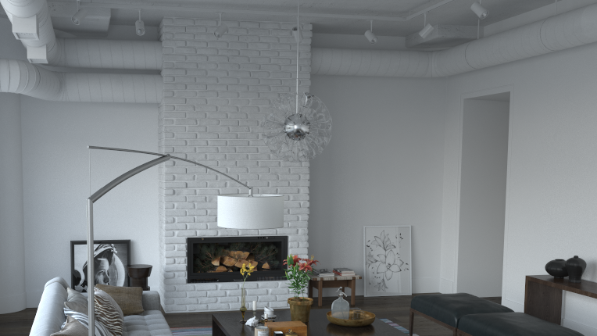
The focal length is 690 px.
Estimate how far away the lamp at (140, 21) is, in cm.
667.7
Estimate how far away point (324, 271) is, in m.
8.264
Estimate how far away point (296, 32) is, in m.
6.941
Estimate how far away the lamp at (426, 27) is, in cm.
680.9
